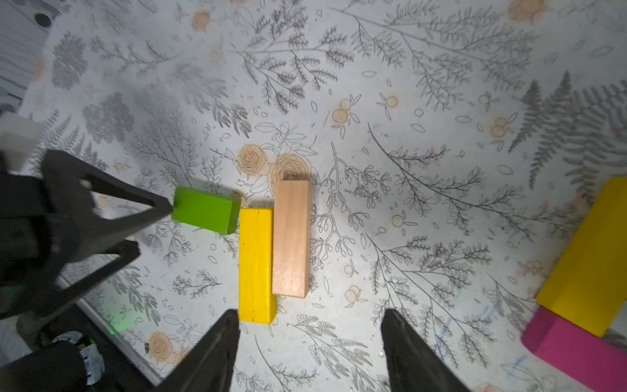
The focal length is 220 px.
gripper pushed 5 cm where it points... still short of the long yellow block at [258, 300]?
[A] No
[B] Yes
B
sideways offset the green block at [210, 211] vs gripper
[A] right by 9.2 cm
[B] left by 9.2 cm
B
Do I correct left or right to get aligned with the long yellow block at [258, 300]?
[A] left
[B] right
A
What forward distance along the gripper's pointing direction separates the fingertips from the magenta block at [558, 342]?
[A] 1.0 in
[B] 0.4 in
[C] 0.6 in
A
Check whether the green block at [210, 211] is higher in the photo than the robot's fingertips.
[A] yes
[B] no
A
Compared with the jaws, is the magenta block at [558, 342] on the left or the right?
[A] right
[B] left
A
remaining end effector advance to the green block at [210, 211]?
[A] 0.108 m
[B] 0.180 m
A
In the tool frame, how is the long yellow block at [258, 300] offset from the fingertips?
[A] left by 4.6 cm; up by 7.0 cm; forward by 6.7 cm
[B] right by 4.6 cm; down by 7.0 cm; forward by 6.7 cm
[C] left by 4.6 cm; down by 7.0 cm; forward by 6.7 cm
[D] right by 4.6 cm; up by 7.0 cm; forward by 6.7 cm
C
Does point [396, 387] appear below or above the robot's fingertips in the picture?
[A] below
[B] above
A
